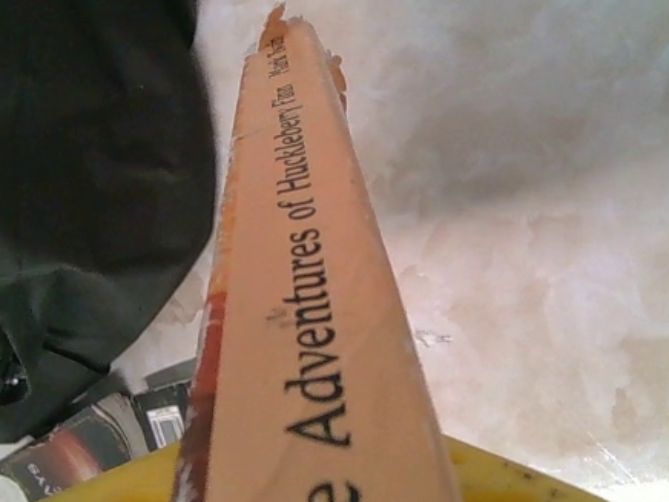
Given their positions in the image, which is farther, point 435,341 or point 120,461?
point 120,461

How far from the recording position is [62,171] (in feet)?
0.882

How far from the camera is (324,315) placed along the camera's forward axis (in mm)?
70

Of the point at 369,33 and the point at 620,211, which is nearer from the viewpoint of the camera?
the point at 620,211

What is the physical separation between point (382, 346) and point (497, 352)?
0.182 meters

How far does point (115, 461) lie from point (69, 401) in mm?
57

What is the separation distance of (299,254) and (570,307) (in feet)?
0.531

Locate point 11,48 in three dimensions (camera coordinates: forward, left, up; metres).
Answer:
(0.241, 0.133, 0.084)

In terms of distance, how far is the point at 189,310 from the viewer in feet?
1.165

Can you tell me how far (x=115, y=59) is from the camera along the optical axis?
280 mm

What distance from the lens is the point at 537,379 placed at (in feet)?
0.745

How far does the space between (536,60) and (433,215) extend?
69mm

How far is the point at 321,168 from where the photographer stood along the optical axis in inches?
3.79

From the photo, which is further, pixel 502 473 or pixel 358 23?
pixel 358 23

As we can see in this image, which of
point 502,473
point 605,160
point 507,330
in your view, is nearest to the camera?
point 502,473

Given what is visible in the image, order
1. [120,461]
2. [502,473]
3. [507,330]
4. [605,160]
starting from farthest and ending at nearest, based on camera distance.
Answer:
[120,461], [507,330], [605,160], [502,473]

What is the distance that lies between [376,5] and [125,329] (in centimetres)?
23.1

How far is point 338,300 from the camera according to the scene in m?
0.072

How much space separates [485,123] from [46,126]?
18.7cm

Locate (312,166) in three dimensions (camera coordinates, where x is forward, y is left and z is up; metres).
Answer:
(0.097, 0.004, 0.014)

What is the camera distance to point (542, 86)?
20.6 cm

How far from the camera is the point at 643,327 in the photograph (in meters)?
0.200

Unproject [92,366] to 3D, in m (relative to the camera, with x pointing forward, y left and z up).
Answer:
(0.388, 0.156, -0.074)
